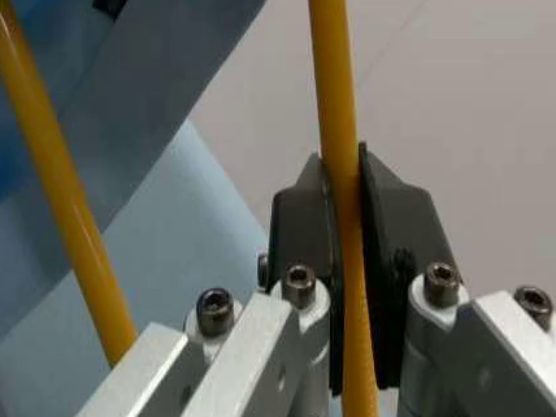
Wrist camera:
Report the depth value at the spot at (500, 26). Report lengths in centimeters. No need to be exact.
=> 63 centimeters.
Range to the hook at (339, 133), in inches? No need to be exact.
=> 5 inches.
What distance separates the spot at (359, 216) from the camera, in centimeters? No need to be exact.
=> 12 centimeters.
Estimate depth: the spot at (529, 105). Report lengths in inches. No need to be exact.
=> 24 inches.
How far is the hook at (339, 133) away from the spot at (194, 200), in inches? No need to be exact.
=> 20 inches.
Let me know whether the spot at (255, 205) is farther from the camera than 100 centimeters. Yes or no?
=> No.
